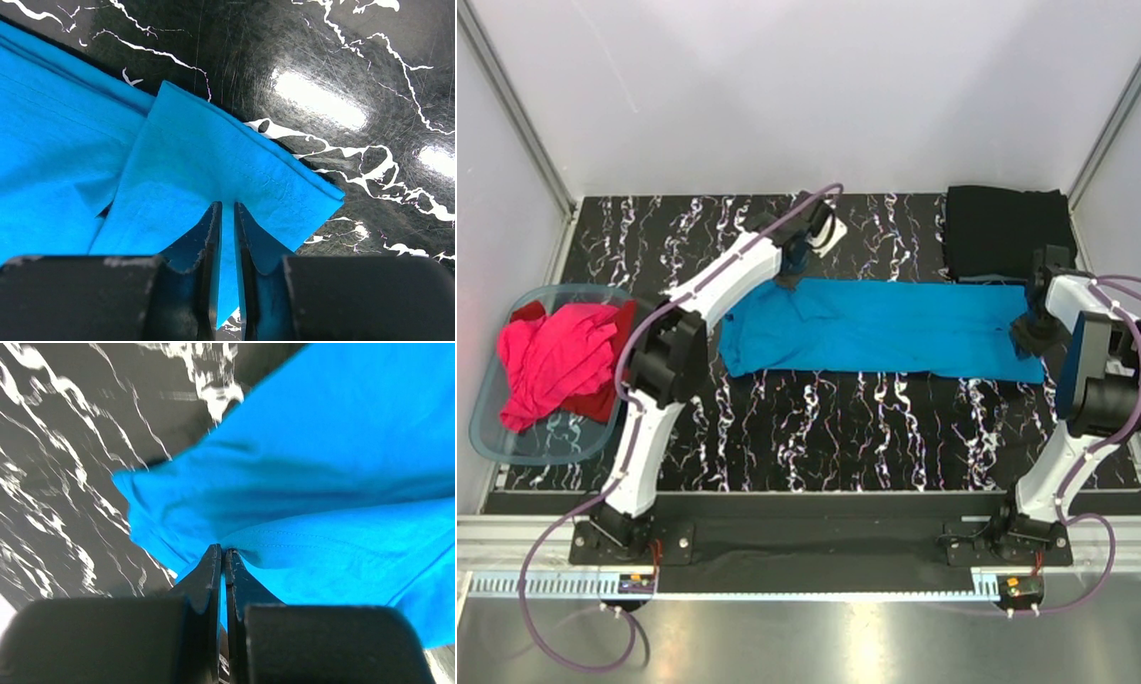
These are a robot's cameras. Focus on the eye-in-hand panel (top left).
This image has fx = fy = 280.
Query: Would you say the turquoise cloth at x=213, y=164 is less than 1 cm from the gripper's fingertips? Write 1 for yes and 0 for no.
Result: 0
